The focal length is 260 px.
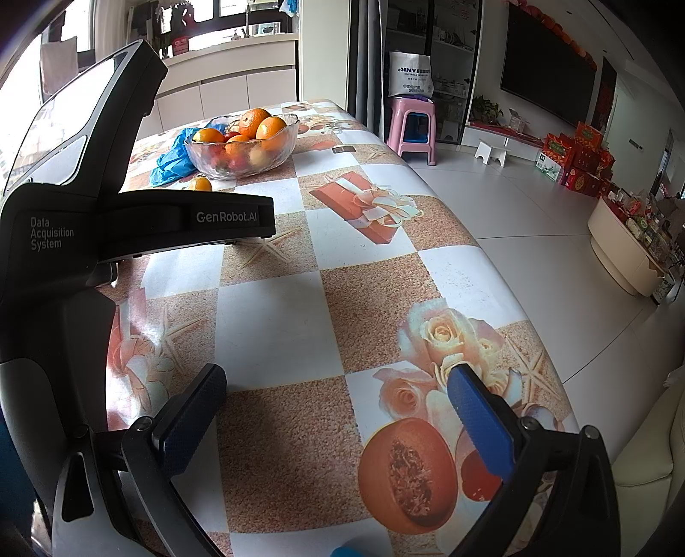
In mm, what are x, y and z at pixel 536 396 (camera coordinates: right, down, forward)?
(103, 53, 98)

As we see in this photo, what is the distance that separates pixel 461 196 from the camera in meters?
1.341

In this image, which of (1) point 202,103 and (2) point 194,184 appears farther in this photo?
(1) point 202,103

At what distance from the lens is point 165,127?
1119 mm

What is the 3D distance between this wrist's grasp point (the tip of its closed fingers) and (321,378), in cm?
1.7

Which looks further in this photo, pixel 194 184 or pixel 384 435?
pixel 194 184

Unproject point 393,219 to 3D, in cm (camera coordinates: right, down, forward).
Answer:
(4.2, -5.4, 18.5)

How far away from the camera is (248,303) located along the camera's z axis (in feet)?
0.461

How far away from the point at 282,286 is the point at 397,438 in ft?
0.328

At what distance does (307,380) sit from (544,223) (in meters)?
1.825

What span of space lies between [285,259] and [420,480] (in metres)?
0.141

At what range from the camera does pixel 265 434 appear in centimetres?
9.7

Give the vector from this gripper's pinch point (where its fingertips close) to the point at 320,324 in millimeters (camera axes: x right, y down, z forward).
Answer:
(-9, -20, 3)

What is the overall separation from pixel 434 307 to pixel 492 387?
5.3cm

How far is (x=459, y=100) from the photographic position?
1.530 m

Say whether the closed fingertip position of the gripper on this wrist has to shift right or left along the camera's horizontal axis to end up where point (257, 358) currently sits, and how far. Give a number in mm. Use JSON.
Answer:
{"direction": "left", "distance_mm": 39}

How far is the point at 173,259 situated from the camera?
16.3 centimetres

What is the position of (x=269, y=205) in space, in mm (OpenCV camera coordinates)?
(-31, -41, 115)

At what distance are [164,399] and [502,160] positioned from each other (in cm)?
257.2

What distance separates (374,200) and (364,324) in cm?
11.6

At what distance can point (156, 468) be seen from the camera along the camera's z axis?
4.4cm

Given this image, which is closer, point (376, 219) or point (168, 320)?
point (168, 320)

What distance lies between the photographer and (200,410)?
0.267ft

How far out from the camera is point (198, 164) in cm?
21.6

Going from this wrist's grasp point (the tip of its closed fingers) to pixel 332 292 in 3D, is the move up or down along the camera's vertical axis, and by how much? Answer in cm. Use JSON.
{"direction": "up", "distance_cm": 3.6}

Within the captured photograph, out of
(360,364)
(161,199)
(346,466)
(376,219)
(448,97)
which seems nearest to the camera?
(161,199)

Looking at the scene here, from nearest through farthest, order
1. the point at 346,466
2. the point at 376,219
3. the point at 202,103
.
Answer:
the point at 346,466 → the point at 376,219 → the point at 202,103
